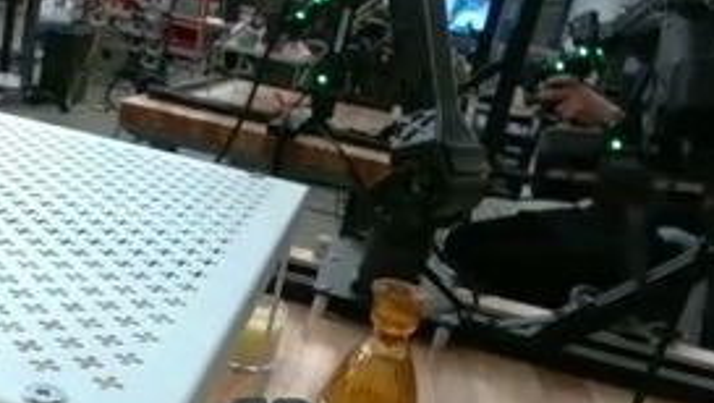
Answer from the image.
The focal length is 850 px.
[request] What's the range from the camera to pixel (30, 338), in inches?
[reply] 7.9 in
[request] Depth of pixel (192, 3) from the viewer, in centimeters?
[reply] 370.4 cm
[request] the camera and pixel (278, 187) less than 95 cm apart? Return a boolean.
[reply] True
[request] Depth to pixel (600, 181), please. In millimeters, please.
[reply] 595 mm
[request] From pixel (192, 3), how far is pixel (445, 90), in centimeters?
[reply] 317.8 cm
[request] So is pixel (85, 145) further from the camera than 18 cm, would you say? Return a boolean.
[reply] True
